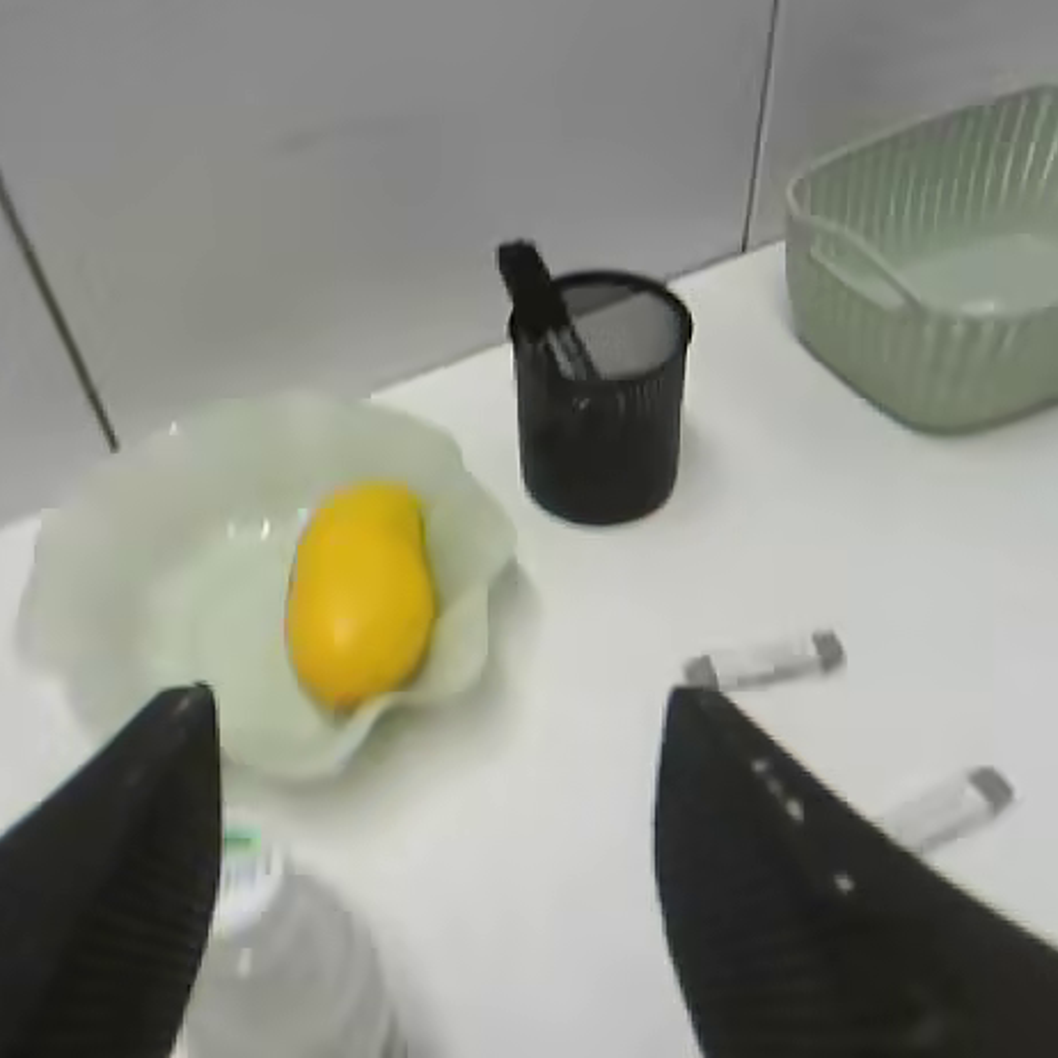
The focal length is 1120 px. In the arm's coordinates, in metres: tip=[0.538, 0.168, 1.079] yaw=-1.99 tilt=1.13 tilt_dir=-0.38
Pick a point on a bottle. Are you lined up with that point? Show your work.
Bottle: at (287, 988)
Spot straight below the gripper: below the picture
Offset right in the picture ≈ -0.049 m
Offset up in the picture ≈ 0.041 m
Picture right, in the arm's axes = (cos(yaw), sin(yaw)) = (cos(-1.99), sin(-1.99)) = (-0.407, -0.913)
Picture up, in the arm's axes = (-sin(yaw), cos(yaw)) = (0.913, -0.407)
Move = offset right · picture right + offset up · picture up = -0.049 · (-0.407, -0.913) + 0.041 · (0.913, -0.407) = (0.057, 0.028) m
Target = tip + move = (0.538, 0.168) + (0.057, 0.028) = (0.595, 0.196) m
Distance to move = √(0.057² + 0.028²) = 0.064 m
Lined up (within 0.02 m)? 0.064 ≥ 0.02, so no
